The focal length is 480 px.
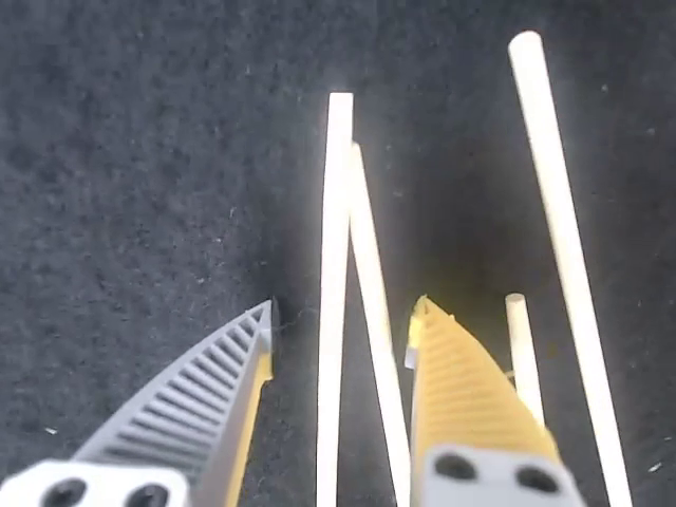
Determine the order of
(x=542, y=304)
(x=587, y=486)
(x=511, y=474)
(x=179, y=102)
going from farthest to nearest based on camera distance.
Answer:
(x=587, y=486) → (x=542, y=304) → (x=179, y=102) → (x=511, y=474)

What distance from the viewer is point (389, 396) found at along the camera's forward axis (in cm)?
12.7

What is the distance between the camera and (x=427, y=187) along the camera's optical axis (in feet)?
0.343

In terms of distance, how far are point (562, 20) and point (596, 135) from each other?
0.96 inches

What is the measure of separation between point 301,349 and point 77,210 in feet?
0.197

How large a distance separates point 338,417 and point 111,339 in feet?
0.200

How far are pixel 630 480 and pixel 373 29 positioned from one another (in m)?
0.142

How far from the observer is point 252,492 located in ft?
0.450

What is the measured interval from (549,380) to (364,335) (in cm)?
5.0

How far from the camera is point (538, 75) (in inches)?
3.74

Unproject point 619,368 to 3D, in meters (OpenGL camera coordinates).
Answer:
(0.075, -0.031, -0.123)

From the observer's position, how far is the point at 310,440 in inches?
5.13

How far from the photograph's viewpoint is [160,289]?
0.112m

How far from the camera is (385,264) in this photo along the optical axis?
0.112 meters

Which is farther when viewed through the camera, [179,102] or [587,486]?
[587,486]

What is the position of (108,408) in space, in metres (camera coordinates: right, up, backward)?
(-0.056, -0.042, -0.125)

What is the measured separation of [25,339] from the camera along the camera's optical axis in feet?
0.386

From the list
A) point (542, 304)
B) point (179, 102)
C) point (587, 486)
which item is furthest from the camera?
point (587, 486)

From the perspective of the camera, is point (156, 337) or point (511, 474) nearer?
point (511, 474)

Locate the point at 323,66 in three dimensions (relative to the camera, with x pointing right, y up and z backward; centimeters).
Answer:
(0.0, 3.5, -9.2)

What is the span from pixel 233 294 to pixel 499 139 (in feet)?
0.222

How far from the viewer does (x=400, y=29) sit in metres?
0.089

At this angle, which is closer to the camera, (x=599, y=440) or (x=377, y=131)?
(x=377, y=131)
